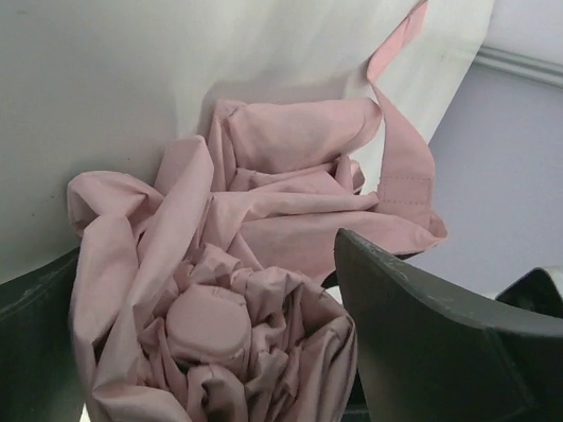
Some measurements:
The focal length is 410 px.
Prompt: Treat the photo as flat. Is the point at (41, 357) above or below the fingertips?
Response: In the photo, the point at (41, 357) is below the fingertips.

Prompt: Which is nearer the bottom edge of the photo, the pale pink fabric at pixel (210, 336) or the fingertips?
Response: The pale pink fabric at pixel (210, 336) is nearer the bottom of the photo than the fingertips.

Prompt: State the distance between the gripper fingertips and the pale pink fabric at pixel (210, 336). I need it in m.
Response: About 0.044 metres straight-line.

